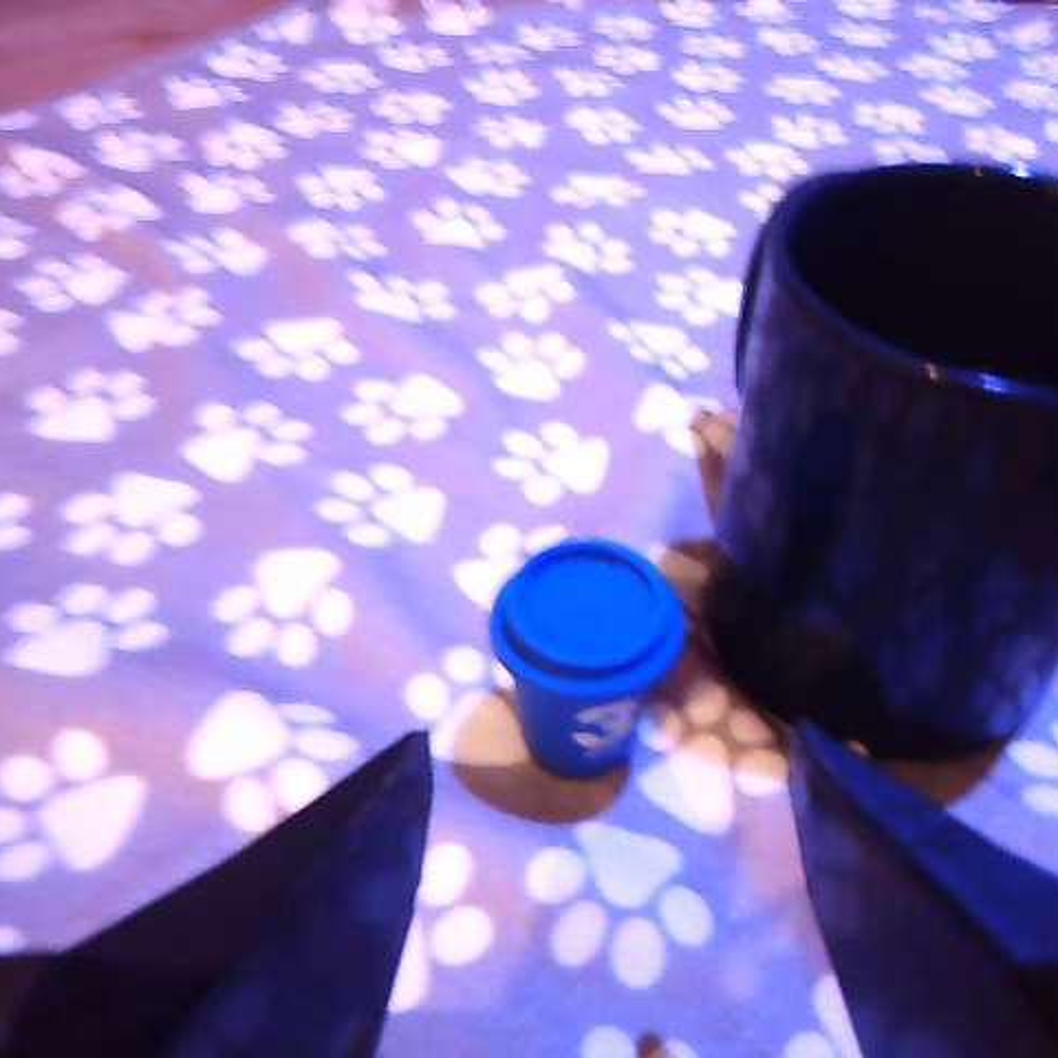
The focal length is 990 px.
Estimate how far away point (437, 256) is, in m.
0.348
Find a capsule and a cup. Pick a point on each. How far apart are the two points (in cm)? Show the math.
Capsule: at (587, 653), depth ≈ 17.3 cm
Cup: at (968, 463), depth ≈ 15.7 cm
Gap across the image ≈ 6.7 cm
Depth gap = 17.3 - 15.7 = 1.6 cm
Total distance = sqrt(gap across the image^2 + depth gap^2) = sqrt(6.7^2 + 1.6^2) = 6.9 cm
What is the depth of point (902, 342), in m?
0.229
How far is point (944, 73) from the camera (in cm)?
48.5
